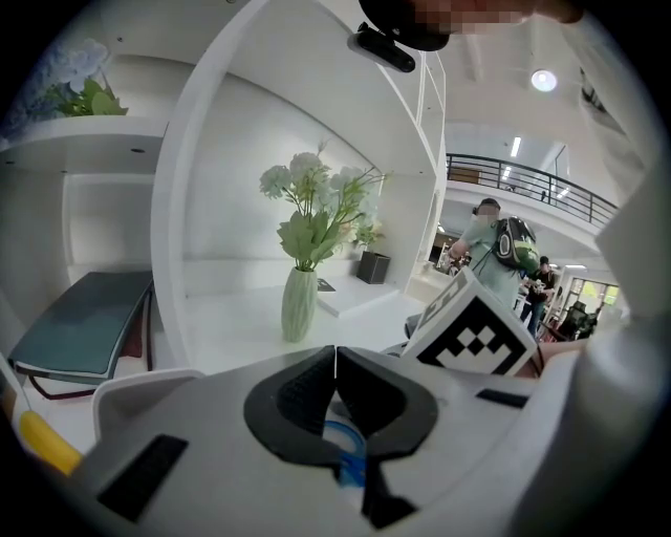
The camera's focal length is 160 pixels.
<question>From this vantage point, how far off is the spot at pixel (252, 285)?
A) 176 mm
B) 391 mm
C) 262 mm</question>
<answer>B) 391 mm</answer>
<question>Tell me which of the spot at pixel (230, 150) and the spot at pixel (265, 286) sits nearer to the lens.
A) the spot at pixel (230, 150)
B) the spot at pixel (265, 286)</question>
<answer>A) the spot at pixel (230, 150)</answer>
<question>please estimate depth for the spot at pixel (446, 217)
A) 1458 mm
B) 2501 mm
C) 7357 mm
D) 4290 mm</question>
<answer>D) 4290 mm</answer>
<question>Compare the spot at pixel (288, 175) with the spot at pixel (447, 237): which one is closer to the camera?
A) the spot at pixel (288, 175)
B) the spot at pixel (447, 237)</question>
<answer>A) the spot at pixel (288, 175)</answer>
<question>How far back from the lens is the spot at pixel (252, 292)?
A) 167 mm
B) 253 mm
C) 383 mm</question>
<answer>C) 383 mm</answer>
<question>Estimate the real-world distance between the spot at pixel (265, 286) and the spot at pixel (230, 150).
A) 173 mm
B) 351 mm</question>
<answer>B) 351 mm</answer>
